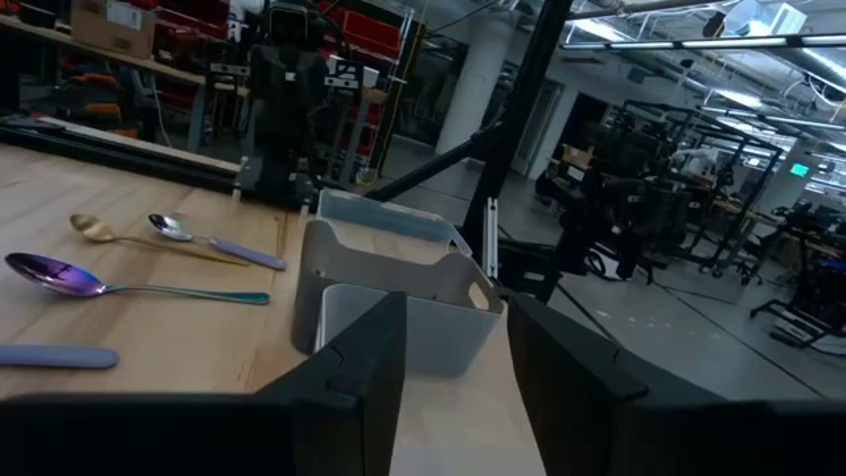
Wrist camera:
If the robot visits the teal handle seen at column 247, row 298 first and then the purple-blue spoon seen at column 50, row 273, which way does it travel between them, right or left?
left
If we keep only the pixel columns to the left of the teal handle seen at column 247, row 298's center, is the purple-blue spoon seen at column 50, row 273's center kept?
yes
